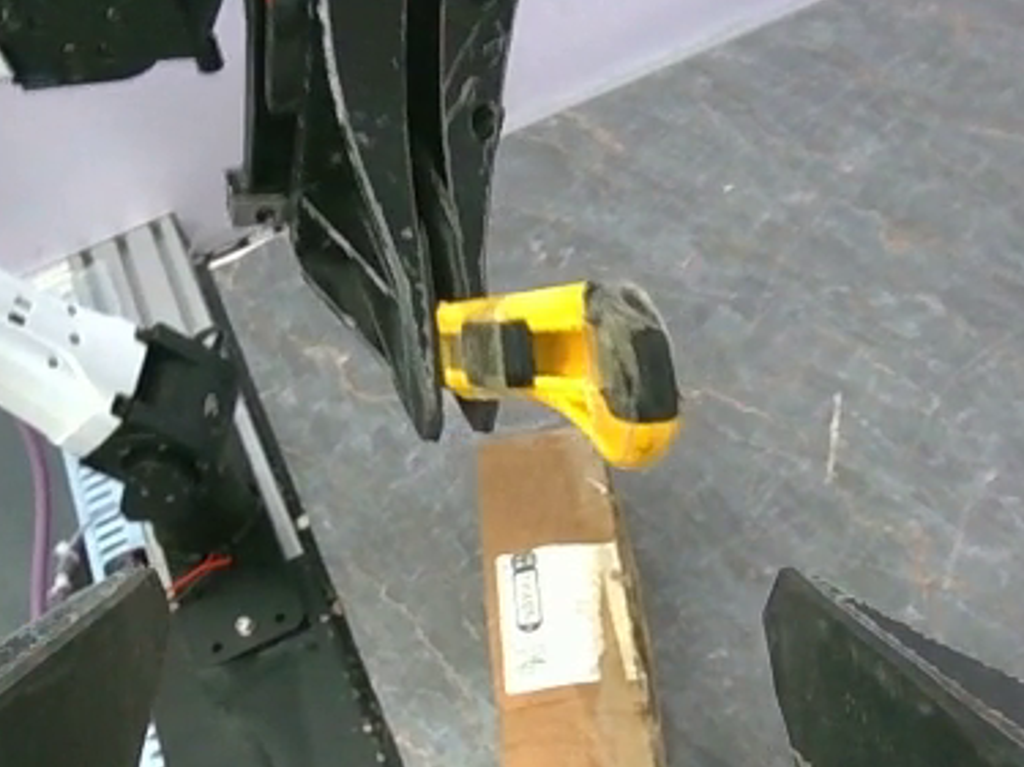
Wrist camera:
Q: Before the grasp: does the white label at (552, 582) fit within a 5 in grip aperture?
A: Yep.
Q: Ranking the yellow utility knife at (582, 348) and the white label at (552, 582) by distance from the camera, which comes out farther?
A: The white label.
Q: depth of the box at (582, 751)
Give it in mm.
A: 485 mm.
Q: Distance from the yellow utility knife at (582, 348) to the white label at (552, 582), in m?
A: 0.350 m.
